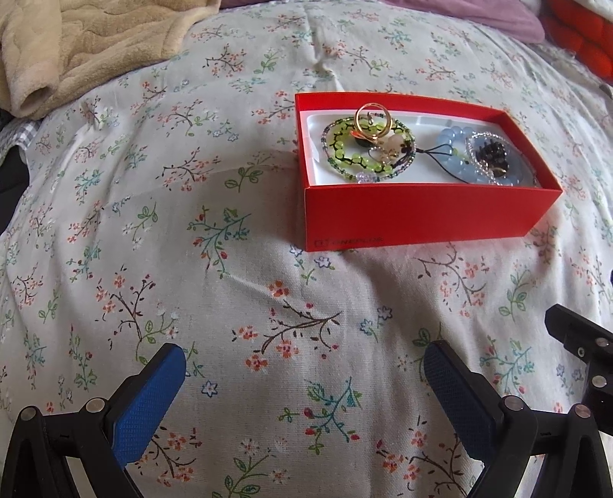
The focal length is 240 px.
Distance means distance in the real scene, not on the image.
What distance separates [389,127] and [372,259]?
0.290 ft

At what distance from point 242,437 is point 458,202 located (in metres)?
0.172

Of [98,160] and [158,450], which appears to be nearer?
[158,450]

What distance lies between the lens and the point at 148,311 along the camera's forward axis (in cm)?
15.8

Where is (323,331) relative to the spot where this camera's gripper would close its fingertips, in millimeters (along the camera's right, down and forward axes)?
(9, 6, 20)

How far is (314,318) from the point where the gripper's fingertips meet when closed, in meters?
0.024

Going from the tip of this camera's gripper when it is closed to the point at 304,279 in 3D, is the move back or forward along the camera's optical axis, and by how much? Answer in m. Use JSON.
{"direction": "forward", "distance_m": 0.033}

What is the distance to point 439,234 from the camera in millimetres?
165

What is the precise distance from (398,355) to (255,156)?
0.175 m

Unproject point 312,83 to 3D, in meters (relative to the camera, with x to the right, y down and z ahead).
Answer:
(0.006, -0.184, 0.258)

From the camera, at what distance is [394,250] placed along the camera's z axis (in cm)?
17.2

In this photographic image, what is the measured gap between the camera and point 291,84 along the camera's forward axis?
25.9 centimetres

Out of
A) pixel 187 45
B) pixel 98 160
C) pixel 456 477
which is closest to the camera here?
pixel 456 477

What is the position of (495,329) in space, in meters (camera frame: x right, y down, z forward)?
(0.121, 0.046, 0.148)

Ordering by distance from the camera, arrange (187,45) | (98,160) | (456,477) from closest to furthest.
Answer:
(456,477) < (98,160) < (187,45)

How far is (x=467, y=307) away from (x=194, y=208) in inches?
7.76

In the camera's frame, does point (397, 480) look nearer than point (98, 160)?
Yes

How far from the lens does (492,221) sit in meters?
0.156

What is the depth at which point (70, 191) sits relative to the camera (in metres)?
0.243

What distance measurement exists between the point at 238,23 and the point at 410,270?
420mm

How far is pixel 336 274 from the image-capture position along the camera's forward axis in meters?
0.166

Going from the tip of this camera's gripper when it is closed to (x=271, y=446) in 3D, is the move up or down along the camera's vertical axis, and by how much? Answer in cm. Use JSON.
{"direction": "down", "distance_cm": 6.2}

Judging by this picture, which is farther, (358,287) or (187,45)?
(187,45)

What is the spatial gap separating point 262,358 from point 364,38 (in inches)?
15.01

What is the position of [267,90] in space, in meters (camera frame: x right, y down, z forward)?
(-0.041, -0.172, 0.253)

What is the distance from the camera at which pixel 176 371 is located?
9.7 centimetres

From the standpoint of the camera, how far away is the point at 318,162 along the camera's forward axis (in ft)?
0.521
